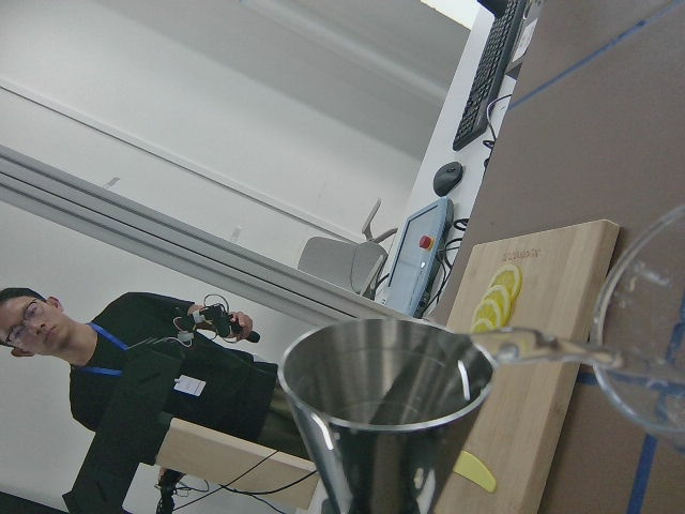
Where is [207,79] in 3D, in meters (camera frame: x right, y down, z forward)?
(-0.711, -0.943, 2.606)

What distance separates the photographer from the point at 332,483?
7.07 inches

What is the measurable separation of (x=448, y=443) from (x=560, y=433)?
11.75 inches

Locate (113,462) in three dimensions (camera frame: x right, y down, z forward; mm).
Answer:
(-537, 475, 1165)

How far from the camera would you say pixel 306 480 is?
124.7 centimetres

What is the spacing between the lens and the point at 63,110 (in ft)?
7.964

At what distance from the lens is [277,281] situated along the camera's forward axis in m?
0.656

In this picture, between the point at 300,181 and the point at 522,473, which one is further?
the point at 300,181

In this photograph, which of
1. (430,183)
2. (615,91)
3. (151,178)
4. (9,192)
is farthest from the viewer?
(151,178)

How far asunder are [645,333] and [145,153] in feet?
8.624

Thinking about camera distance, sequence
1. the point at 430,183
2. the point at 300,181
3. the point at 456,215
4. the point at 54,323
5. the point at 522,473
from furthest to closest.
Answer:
the point at 300,181
the point at 54,323
the point at 430,183
the point at 456,215
the point at 522,473

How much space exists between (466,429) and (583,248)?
0.339 metres

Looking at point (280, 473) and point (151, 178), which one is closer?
point (280, 473)

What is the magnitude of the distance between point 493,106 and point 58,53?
230.7 centimetres

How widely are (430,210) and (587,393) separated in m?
0.793

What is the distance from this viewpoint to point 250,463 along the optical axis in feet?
4.015

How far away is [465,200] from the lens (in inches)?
42.48

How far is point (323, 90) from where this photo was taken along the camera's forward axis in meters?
2.743

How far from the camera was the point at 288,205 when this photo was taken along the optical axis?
263.6cm

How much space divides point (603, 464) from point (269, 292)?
1.385ft

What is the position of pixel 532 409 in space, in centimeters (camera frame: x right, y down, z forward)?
(16.6, 13.1, 43.5)

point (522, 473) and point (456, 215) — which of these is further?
point (456, 215)

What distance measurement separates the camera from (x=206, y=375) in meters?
1.619
